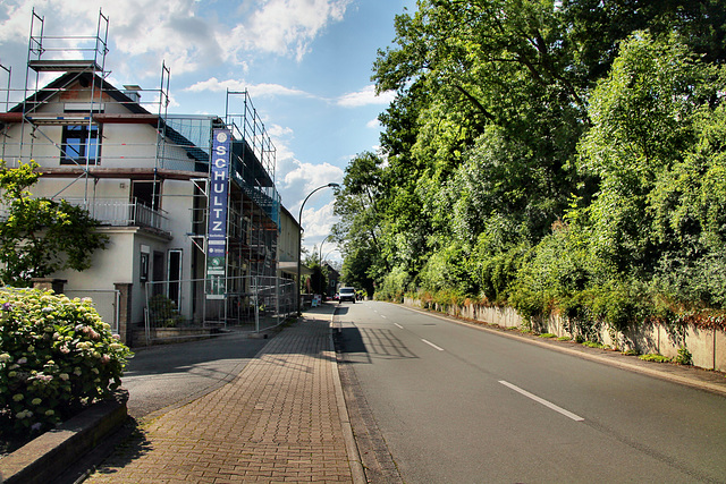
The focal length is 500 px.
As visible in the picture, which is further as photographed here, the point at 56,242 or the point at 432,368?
the point at 56,242

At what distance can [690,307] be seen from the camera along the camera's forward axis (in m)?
10.1

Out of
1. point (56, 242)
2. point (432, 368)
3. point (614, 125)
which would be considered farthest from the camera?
point (56, 242)

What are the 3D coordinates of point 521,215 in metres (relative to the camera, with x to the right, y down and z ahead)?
(7.02, -1.16, 22.00)

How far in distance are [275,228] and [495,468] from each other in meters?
28.2

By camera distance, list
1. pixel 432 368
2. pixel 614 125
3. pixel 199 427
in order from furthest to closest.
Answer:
pixel 614 125
pixel 432 368
pixel 199 427

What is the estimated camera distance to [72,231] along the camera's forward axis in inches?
635

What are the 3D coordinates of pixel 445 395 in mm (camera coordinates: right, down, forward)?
(1277, 2378, 7699)

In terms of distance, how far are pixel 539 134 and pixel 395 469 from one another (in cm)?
1930

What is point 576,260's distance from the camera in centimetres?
1521

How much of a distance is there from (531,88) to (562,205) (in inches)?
203

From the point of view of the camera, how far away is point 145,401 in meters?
6.65

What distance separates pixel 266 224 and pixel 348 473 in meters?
27.1

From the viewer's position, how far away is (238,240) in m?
22.8

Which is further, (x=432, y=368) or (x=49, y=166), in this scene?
(x=49, y=166)

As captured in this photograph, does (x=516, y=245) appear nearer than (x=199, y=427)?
No

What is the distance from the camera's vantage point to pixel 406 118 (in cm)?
3738

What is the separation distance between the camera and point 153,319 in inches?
644

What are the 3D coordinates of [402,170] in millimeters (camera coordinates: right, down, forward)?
(2972, -5427, 37656)

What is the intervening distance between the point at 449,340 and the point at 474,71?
11.9m

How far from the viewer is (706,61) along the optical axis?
18.5 metres

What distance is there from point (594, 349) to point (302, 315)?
18281mm

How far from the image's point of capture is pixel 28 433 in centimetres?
450
